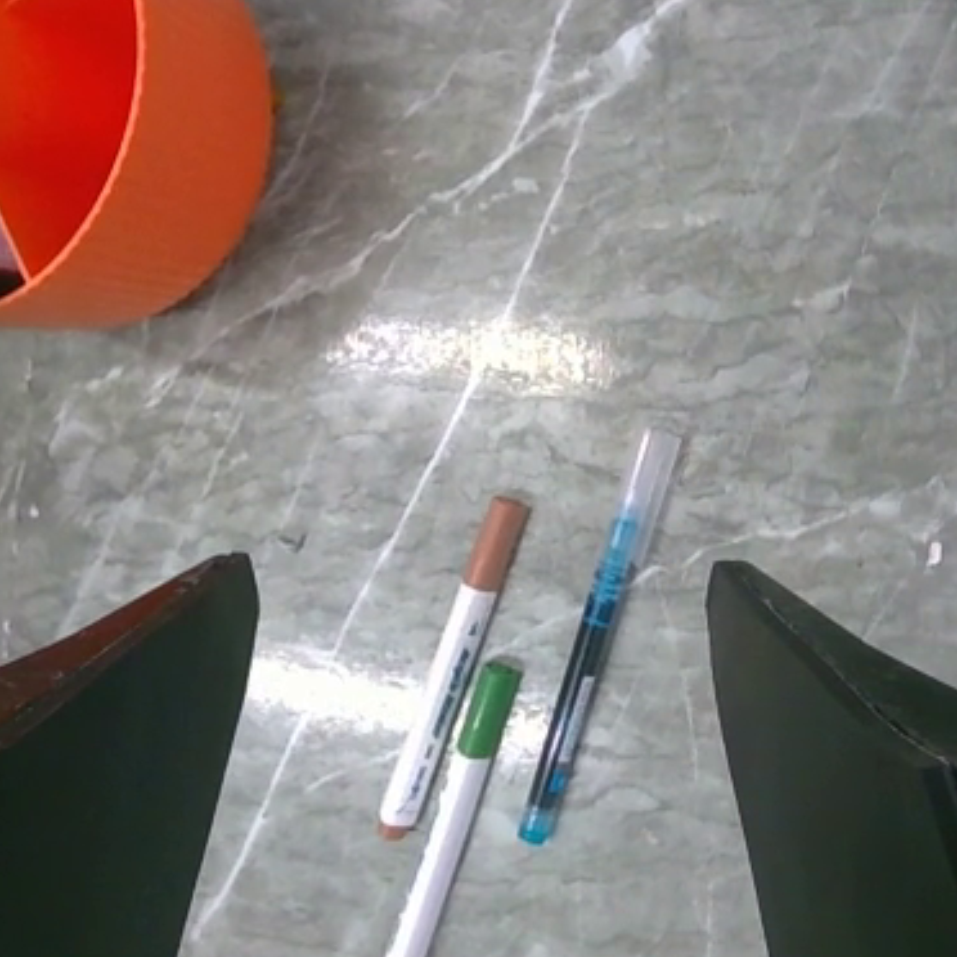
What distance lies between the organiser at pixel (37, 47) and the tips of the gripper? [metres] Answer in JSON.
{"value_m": 0.233}
